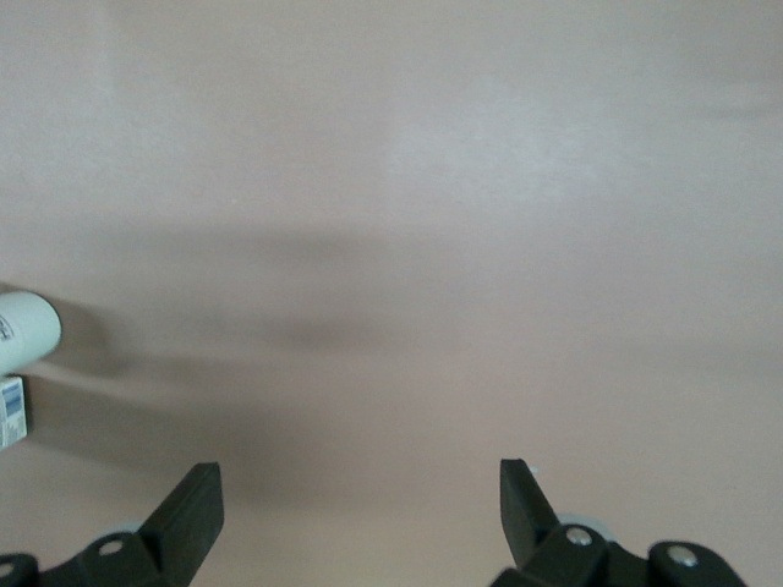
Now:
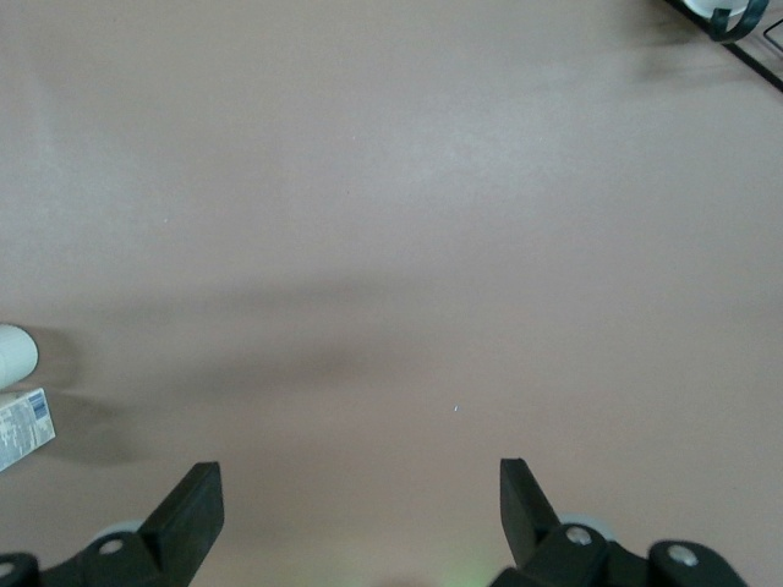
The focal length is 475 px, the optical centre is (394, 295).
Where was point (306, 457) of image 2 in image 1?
[353, 495]
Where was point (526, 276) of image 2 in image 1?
[652, 332]
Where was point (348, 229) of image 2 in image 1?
[451, 244]
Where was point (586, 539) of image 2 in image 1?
on the gripper
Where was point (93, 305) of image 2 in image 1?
[134, 285]
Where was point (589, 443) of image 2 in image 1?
[682, 530]
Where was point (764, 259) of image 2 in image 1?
out of view
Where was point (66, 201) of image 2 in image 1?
[119, 158]
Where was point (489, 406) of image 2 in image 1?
[576, 472]
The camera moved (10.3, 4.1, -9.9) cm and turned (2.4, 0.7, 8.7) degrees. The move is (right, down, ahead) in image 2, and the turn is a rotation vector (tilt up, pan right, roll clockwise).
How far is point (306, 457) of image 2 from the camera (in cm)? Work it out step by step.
Match in image 1: (353, 495)
Lens distortion: small
Without the rotation = (353, 495) rotated by (-2.4, -0.7, -8.7) degrees = (379, 523)
Shift in x = 379 - 306 = 73 px
Pixels from centre = 379 - 394 = -15 px
Depth = (focal length · move right - pixels from centre · move ahead) / shift = (475 · 10.3 - (-15) · (-9.9)) / 73 = (4892.5 - 148.5) / 73 = 4744 / 73 = 65.0 cm
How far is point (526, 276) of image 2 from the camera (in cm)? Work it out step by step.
Match in image 1: (652, 332)
Lens distortion: small
Without the rotation = (652, 332) rotated by (-2.4, -0.7, -8.7) degrees = (649, 313)
Shift in x = 649 - 526 = 123 px
Pixels from centre = 649 - 394 = 255 px
Depth = (focal length · move right - pixels from centre · move ahead) / shift = (475 · 10.3 - 255 · (-9.9)) / 123 = (4892.5 - (-2524.5)) / 123 = 7417 / 123 = 60.3 cm
